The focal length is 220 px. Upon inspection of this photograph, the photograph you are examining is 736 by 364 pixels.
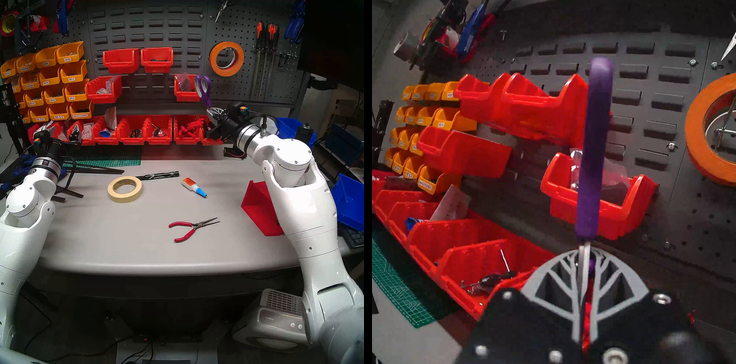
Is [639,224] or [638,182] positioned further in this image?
[639,224]

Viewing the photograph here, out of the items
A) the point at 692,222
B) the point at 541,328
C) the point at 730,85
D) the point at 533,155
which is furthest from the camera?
the point at 533,155

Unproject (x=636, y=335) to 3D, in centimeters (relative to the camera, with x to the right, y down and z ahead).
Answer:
(2.3, 4.5, 5.4)

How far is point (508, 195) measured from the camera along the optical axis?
1.616 feet

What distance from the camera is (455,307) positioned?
390 millimetres

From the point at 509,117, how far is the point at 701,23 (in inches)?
14.72

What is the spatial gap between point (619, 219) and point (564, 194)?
6.5cm

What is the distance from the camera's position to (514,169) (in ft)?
1.60

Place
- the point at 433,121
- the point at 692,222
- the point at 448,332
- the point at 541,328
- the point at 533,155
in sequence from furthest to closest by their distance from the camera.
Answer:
the point at 433,121 → the point at 533,155 → the point at 448,332 → the point at 692,222 → the point at 541,328

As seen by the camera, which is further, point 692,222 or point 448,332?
point 448,332

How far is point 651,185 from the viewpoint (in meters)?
0.27

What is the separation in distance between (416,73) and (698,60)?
1461 mm

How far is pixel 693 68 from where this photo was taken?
0.32 m

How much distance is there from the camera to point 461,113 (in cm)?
38.4

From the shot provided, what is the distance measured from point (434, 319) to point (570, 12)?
2.251ft

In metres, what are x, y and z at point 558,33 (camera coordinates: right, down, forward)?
(0.005, -0.344, 0.481)

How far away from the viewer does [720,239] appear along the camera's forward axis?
0.27 meters

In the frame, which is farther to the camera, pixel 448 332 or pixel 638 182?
pixel 448 332

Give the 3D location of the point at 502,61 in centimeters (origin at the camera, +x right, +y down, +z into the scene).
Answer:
(-13.9, -31.6, 56.6)

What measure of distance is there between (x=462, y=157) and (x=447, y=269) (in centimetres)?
19.6

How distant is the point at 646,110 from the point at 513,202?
0.33m

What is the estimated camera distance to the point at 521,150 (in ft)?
1.59

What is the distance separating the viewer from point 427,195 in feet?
1.84
